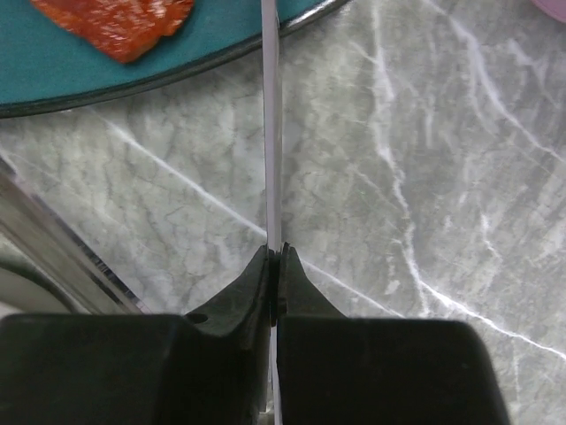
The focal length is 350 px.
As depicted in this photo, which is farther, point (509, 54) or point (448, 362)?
point (509, 54)

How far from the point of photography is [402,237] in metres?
0.155

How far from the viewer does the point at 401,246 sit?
0.156 m

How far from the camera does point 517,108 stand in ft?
0.435

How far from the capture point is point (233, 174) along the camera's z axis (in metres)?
0.141

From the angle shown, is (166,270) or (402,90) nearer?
(402,90)

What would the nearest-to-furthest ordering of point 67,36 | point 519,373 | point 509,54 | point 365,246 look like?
point 67,36, point 509,54, point 365,246, point 519,373

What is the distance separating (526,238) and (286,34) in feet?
0.451

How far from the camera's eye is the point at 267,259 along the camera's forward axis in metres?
0.126

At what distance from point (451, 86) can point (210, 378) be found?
0.128 metres

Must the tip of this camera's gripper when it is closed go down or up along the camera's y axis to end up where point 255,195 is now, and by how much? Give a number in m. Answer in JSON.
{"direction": "up", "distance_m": 0.025}

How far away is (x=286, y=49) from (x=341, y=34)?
20 millimetres

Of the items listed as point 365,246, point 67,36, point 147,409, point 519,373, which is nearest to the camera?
point 147,409

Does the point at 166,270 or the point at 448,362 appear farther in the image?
the point at 166,270

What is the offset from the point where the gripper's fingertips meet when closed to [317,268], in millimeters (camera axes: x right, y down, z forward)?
(18, 8, 11)

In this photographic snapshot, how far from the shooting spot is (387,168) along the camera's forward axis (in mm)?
141

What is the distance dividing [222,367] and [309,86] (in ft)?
0.343

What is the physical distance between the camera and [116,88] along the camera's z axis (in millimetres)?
108

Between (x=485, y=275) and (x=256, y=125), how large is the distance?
0.127 metres

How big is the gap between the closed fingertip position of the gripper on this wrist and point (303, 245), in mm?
13

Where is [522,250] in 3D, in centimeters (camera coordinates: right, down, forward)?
(10.7, 1.8, 15.9)

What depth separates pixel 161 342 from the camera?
1.30 inches

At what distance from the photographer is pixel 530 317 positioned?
0.175 meters

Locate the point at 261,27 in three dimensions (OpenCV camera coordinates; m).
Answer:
(-0.008, -0.053, 0.101)

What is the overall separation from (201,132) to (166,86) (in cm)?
2.0

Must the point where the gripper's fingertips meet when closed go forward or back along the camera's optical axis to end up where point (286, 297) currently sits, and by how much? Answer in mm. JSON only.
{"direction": "back", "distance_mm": 59}

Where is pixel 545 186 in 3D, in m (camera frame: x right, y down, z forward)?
(0.108, -0.010, 0.146)
